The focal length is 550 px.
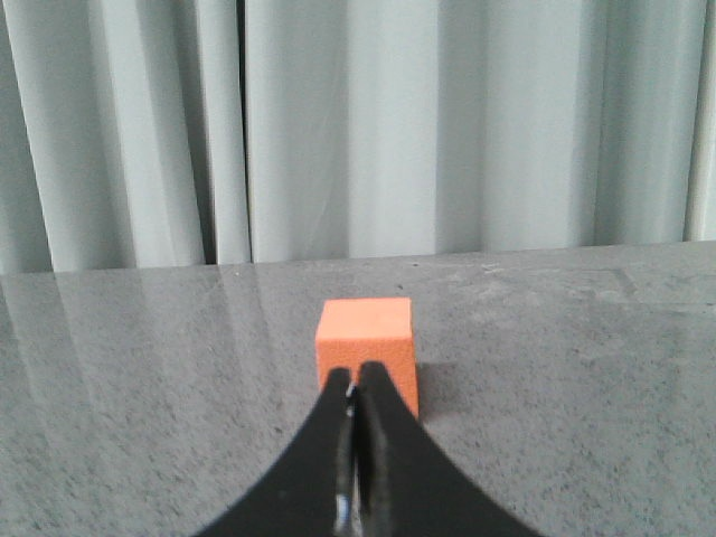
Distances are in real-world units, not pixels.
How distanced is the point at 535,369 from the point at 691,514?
5.75 inches

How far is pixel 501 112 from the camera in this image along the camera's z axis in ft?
2.091

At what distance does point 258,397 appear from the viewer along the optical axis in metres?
0.382

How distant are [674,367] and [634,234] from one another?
32.6cm

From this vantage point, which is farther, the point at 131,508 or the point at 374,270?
the point at 374,270

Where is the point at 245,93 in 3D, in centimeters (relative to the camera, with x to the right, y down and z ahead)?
(-12.5, -18.7, 63.7)

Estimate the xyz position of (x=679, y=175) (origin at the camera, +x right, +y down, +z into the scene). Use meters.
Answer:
(0.378, -0.093, 0.645)

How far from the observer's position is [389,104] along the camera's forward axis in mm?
631

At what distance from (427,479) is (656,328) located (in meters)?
0.445

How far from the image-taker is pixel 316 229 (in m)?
0.691

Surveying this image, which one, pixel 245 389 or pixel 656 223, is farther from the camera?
pixel 656 223

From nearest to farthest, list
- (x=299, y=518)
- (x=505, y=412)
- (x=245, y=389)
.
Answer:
1. (x=299, y=518)
2. (x=505, y=412)
3. (x=245, y=389)

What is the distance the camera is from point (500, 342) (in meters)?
0.440

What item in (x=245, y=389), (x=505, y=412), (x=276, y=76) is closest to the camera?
(x=505, y=412)

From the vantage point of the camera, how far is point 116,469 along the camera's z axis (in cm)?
31.7

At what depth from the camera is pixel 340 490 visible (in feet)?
0.233

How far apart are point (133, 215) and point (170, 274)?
9.4 cm

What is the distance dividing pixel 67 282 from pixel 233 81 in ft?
1.009

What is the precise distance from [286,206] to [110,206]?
238mm

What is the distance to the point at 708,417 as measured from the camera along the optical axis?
1.083 ft

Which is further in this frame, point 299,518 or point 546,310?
point 546,310

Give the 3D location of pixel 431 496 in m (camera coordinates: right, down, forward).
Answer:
(0.009, 0.030, 0.068)

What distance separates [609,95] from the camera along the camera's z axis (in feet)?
2.091
